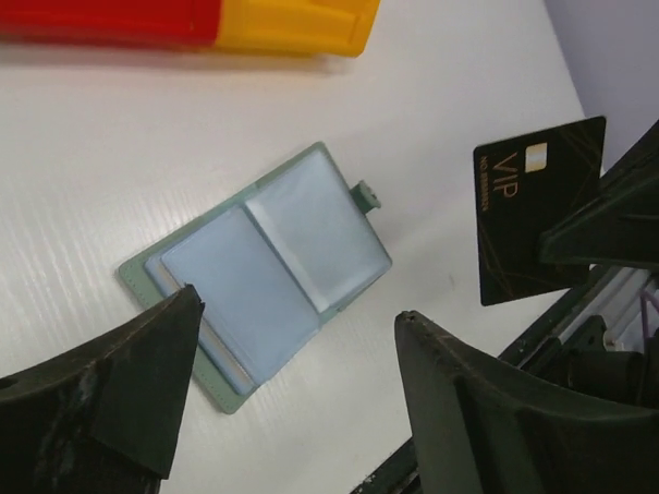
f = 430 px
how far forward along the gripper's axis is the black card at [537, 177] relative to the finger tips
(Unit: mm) approx. 62mm
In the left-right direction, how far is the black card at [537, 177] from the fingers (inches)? right: 3.9in
